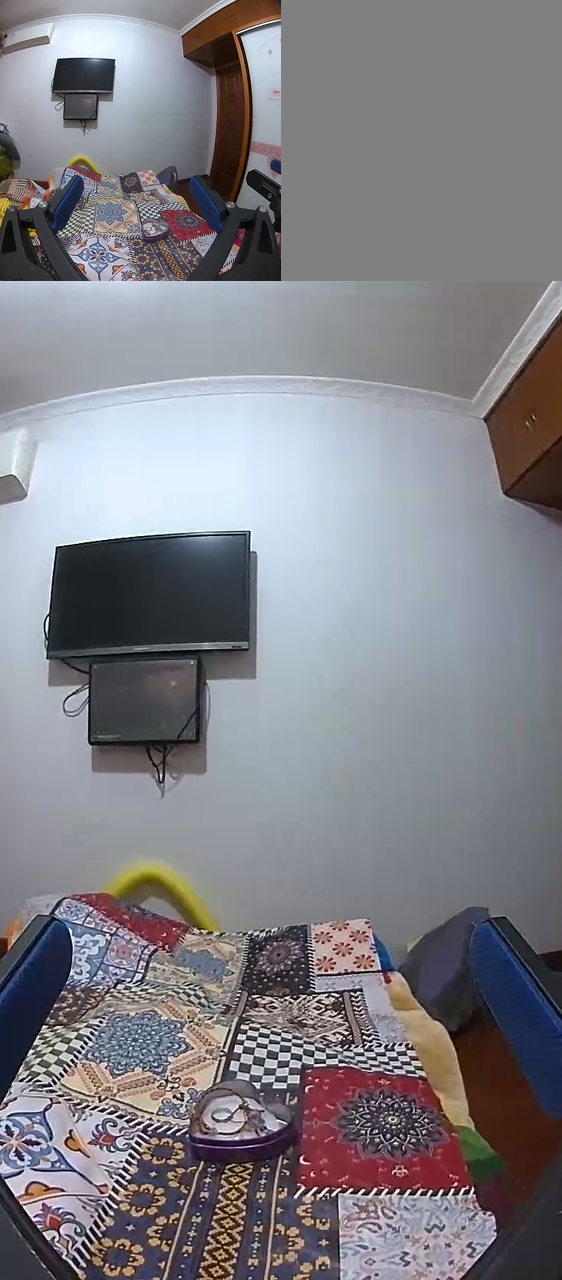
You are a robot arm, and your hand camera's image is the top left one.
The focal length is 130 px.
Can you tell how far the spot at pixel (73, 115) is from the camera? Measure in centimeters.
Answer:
131.1
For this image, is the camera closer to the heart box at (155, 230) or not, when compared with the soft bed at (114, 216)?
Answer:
yes
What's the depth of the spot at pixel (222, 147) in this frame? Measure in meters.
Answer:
1.878
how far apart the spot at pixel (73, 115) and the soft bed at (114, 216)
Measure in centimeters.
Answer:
121.6
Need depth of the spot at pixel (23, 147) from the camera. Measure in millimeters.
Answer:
1187
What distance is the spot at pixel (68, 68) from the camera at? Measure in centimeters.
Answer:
120.2
